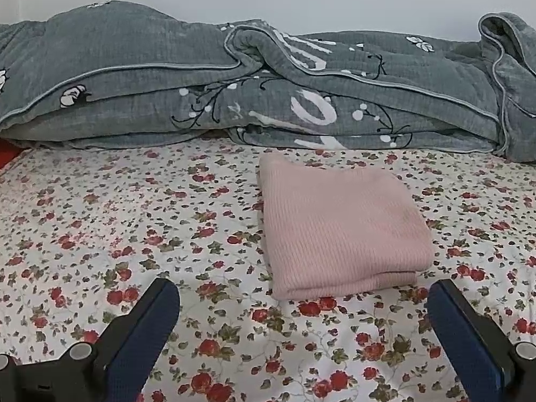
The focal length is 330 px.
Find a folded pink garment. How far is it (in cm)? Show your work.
Pixel: (341, 224)
Edges: (263, 228), (421, 215)
Apparent span = √((421 - 263)² + (228 - 215)²) = 159 px
True span ≈ 19.4 cm
Depth = focal length · true span / apparent span = 330 · 19.4 / 159 = 40.3 cm
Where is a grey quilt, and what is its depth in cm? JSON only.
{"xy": [255, 88], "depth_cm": 62.2}
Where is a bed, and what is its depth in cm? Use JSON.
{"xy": [41, 248], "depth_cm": 37.2}
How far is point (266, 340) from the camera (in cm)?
30.1
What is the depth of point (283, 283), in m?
0.33
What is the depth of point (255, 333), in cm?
30.7
